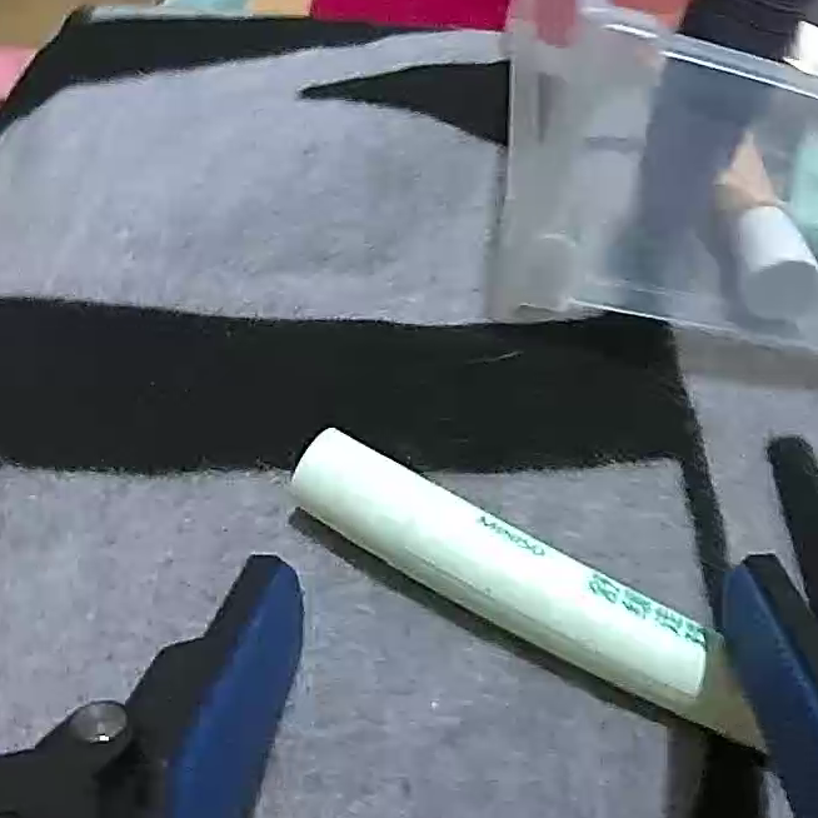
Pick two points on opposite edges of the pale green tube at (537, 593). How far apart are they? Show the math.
True size: about 1.5 cm
Edges: (516, 633), (560, 551)
Size in pixels = sqrt((560 - 516)^2 + (633 - 551)^2) = 93 px
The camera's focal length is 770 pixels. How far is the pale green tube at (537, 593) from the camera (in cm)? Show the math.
Depth = focal length * true size / size in pixels = 770 * 1.5 / 93 = 12.4 cm
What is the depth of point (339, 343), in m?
0.16
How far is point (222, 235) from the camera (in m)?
0.17
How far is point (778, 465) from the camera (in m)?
0.17
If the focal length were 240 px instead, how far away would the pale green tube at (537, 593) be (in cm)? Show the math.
Depth = focal length * true size / size in pixels = 240 * 1.5 / 93 = 3.9 cm
